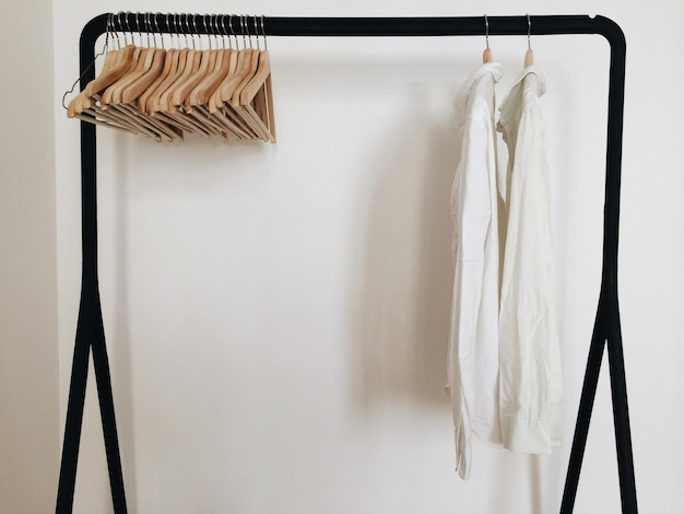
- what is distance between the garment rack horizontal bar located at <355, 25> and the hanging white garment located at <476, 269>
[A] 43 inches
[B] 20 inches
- [B] 20 inches
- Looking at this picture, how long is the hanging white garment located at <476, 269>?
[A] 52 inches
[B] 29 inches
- [B] 29 inches
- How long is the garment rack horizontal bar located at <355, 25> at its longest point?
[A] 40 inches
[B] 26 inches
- [A] 40 inches
